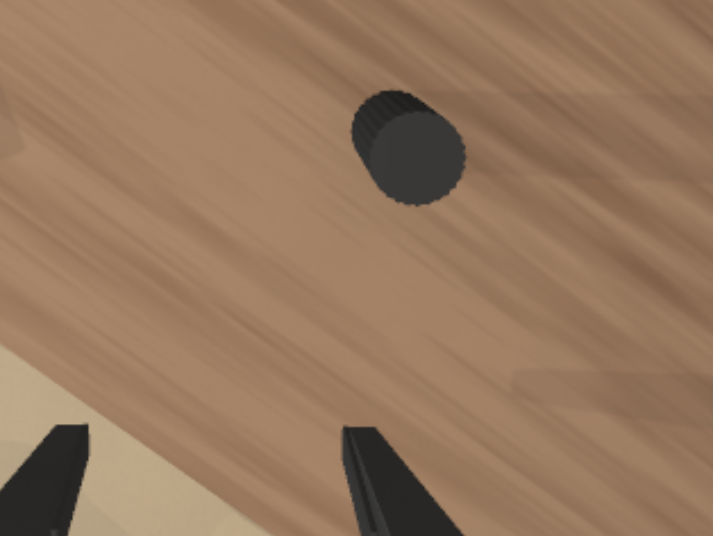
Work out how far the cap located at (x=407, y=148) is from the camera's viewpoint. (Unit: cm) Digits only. 15.6
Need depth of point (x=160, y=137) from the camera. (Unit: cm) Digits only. 18.1
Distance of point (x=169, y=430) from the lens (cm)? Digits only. 19.7
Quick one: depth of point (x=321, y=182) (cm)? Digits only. 18.6
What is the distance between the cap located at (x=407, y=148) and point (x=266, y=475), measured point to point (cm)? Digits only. 8.0
